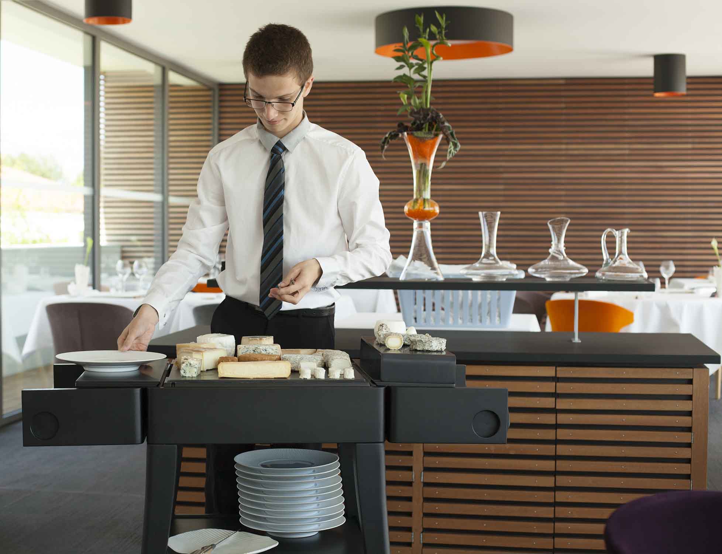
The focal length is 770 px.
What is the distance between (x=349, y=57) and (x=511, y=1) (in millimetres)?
2409

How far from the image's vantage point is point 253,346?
5.12 feet

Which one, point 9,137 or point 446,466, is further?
point 9,137

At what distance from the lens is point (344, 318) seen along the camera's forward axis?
4.96 metres

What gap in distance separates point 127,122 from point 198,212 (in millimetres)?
5283

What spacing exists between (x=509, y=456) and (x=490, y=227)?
0.80m

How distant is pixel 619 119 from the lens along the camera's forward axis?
868cm

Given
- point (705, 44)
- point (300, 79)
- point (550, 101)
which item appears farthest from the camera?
point (550, 101)

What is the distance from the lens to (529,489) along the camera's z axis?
8.77 feet

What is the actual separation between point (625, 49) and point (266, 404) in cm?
685

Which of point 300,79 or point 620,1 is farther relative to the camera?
point 620,1

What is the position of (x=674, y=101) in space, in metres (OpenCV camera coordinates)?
(3.51, -1.96, 8.61)

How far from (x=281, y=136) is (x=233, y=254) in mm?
341

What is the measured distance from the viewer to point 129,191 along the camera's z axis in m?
7.07

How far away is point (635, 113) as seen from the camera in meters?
8.66

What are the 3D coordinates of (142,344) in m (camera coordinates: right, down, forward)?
(-0.51, 0.16, 1.79)

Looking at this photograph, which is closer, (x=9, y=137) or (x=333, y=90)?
(x=9, y=137)

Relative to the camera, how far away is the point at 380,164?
355 inches

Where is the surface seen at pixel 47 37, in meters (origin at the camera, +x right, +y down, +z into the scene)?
(-2.33, -1.78, 5.73)

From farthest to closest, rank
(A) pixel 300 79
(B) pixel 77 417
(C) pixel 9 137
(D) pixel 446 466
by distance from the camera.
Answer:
(C) pixel 9 137 → (D) pixel 446 466 → (A) pixel 300 79 → (B) pixel 77 417

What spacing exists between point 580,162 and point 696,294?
3.27 m

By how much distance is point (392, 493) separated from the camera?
2701 mm

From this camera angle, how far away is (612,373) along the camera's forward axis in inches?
103
